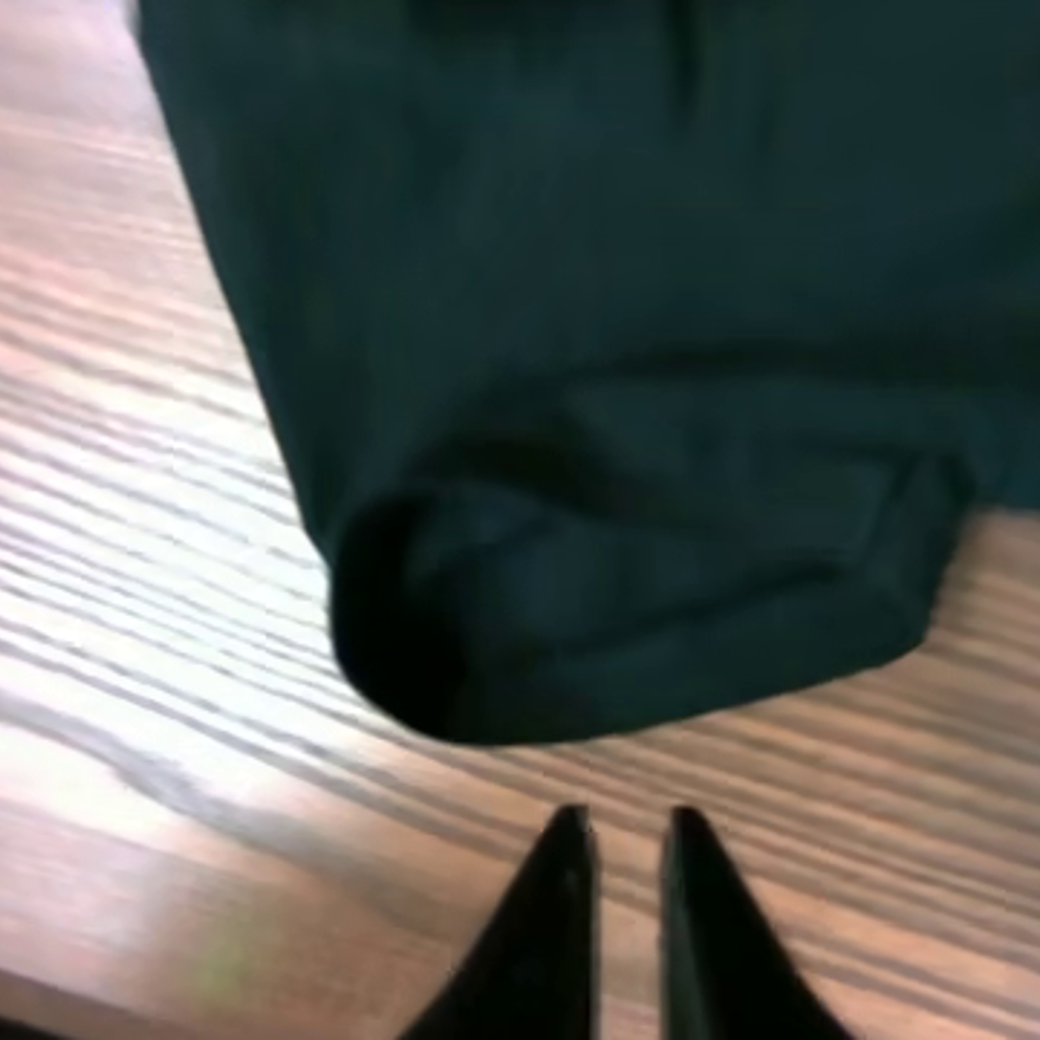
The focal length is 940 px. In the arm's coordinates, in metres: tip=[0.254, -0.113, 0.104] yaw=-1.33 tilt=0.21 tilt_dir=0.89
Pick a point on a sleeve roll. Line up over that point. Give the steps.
Sleeve roll: pixel (637, 579)
Going straight down, the gripper lands at: (696, 539)
Gap right in the picture ≈ -0.013 m
Gap up in the picture ≈ -0.011 m
Picture right, in the arm's axes = (cos(yaw), sin(yaw)) = (cos(-1.33), sin(-1.33)) = (0.238, -0.971)
Picture up, in the arm's axes = (-sin(yaw), cos(yaw)) = (0.971, 0.238)
Move = gap right * picture right + gap up * picture up = -0.013 * (0.238, -0.971) + (-0.011) * (0.971, 0.238) = (-0.014, 0.010) m
New position = tip + move = (0.254, -0.113) + (-0.014, 0.010) = (0.240, -0.103) m
Distance to move = sqrt((-0.014)^2 + 0.010^2) = 0.017 m
Lined up already (within 0.02 m)? 0.017 < 0.02, so yes
